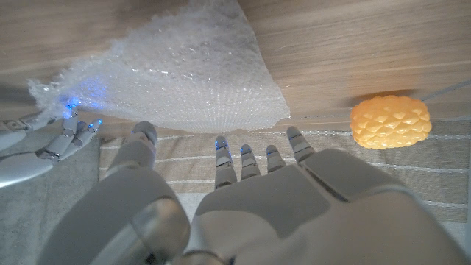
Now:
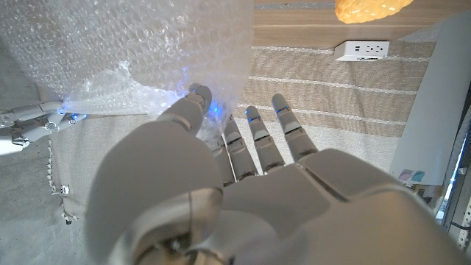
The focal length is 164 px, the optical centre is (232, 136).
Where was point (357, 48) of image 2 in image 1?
hidden
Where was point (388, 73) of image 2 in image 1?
[424, 151]
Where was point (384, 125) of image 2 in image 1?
[439, 208]
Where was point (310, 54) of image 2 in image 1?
[333, 136]
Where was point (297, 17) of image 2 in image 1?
[317, 120]
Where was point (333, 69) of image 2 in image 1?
[360, 149]
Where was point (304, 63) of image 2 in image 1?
[329, 144]
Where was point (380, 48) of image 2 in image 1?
hidden
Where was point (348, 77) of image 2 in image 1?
[379, 156]
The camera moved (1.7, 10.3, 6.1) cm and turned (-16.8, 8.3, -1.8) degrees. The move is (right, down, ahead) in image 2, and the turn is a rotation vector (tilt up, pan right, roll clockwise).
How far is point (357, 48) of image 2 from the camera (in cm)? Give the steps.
Match in image 1: hidden, so can't triangulate
Estimated depth: about 54.8 cm
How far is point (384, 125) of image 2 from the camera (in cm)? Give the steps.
Match in image 1: (439, 208)
Lens distortion: small, but non-square pixels can throw off triangulation
Estimated depth: about 65.9 cm
